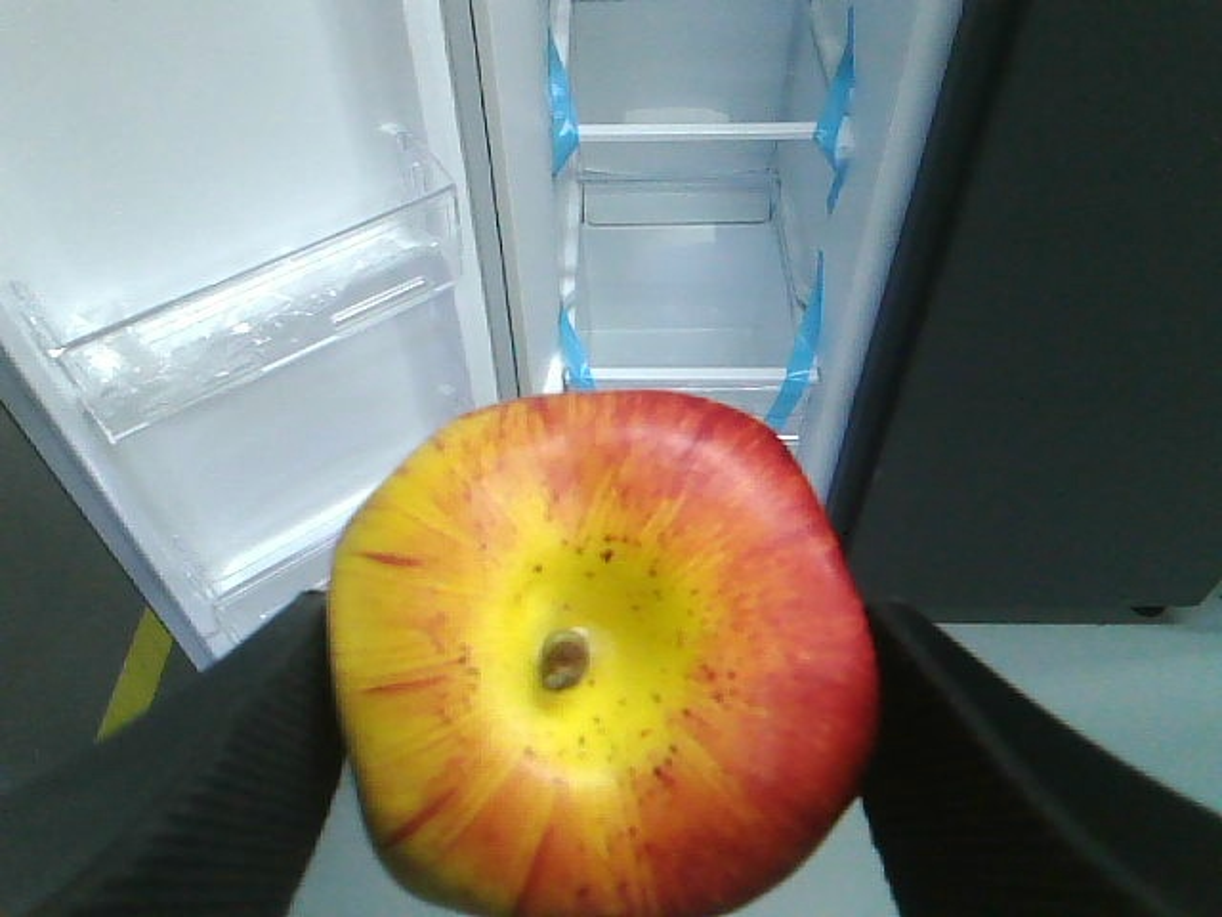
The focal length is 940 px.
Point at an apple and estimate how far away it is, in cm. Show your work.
Location: (602, 660)
Edge pixels: (333, 654), (873, 654)
Span in the image = 873 - 333 = 540 px
Real span: about 6.0 cm
Depth = focal length * real span / span in the image = 940 * 6.0 / 540 = 10.4 cm
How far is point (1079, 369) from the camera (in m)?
0.901
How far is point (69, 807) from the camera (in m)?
0.074
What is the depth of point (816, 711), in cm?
10.1
